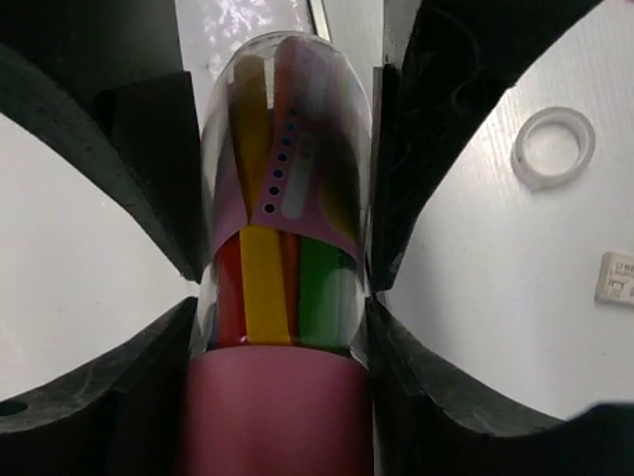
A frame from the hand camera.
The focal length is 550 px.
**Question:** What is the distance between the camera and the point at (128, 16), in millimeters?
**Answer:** 104 millimeters

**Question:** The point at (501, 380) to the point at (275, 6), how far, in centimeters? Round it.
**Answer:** 33 centimeters

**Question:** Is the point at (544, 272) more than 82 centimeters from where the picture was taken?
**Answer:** no

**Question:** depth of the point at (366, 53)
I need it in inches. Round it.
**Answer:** 16 inches

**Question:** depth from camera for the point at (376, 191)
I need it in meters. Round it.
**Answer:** 0.12 meters

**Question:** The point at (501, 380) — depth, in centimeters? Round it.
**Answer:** 39 centimeters

